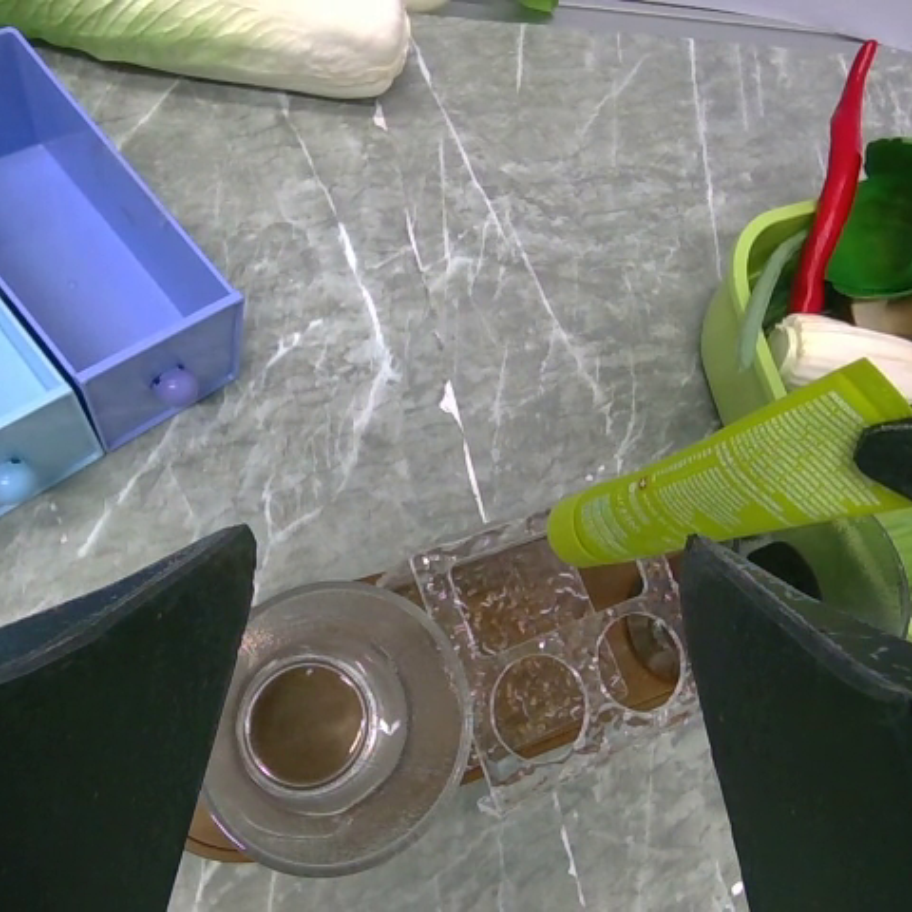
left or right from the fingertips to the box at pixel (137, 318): left
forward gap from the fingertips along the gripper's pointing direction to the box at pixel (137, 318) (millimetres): 208
